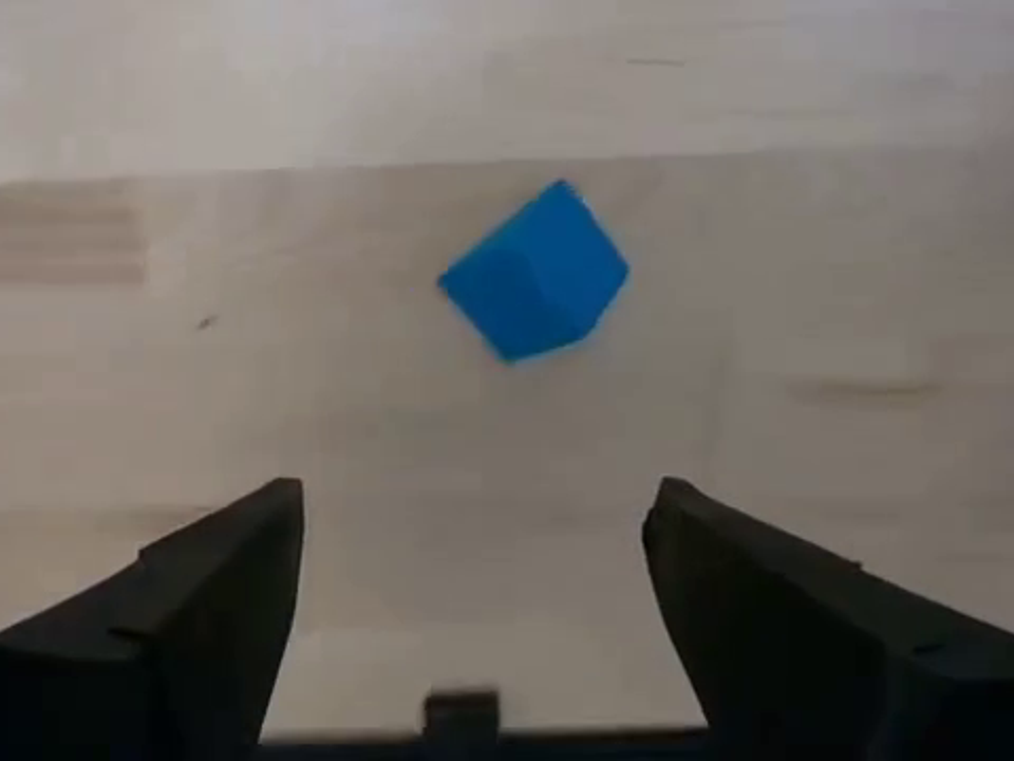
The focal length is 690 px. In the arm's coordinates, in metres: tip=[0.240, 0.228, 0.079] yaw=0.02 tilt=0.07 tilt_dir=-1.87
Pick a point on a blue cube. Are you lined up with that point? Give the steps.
Blue cube: at (535, 269)
Where the gripper would land: (461, 330)
Gap right in the picture ≈ 0.018 m
Gap up in the picture ≈ 0.018 m
Picture right, in the arm's axes = (cos(yaw), sin(yaw)) = (cos(0.02), sin(0.02)) = (1.000, 0.020)
Picture up, in the arm's axes = (-sin(yaw), cos(yaw)) = (-0.020, 1.000)
Move = gap right * picture right + gap up * picture up = 0.018 * (1.000, 0.020) + 0.018 * (-0.020, 1.000) = (0.018, 0.018) m
Target = tip + move = (0.240, 0.228) + (0.018, 0.018) = (0.258, 0.246) m
Distance to move = sqrt(0.018^2 + 0.018^2) = 0.025 m
Lined up (within 0.02 m)? 0.025 >= 0.02, so no
